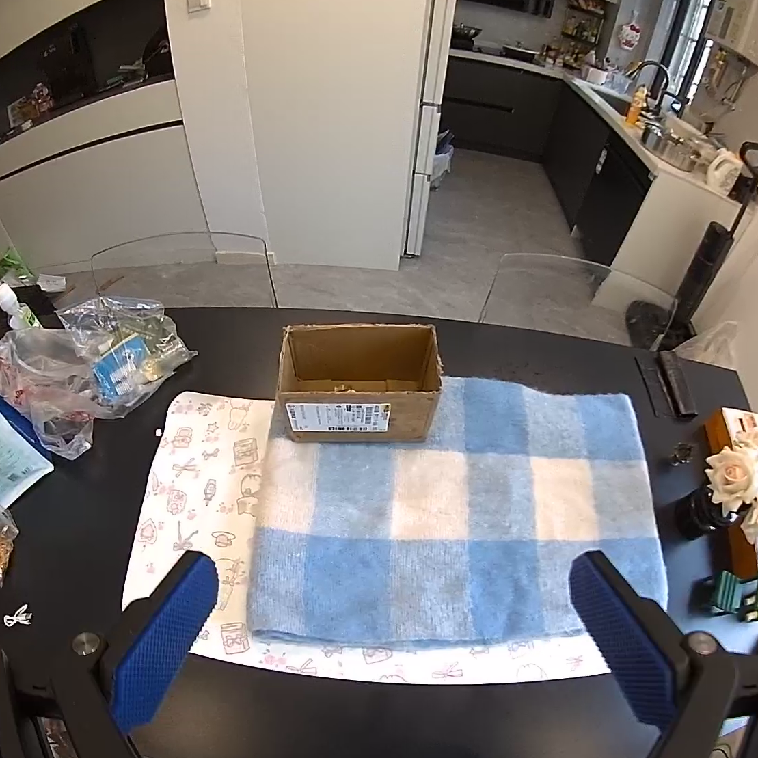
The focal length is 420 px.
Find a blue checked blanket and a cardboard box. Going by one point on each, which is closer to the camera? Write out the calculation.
Blue checked blanket: pixel (450, 538), depth ≈ 52.1 cm
Cardboard box: pixel (378, 378), depth ≈ 61.6 cm
Comparison: 52.1 < 61.6
Closer to the camera: blue checked blanket
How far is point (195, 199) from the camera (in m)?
1.473
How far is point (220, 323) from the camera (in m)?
0.700
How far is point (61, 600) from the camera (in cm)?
45.0
